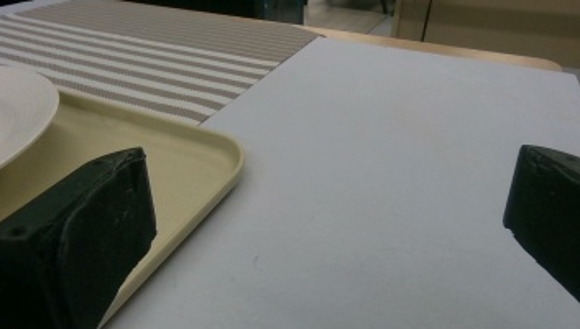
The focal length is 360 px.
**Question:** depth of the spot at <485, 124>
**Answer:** It's 10.9 in away.

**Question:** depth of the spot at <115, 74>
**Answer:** It's 14.3 in away.

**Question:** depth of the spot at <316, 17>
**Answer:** It's 121.5 in away.

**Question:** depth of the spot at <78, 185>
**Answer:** It's 2.7 in away.

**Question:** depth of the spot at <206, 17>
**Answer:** It's 21.0 in away.

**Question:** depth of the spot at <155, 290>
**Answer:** It's 6.6 in away.

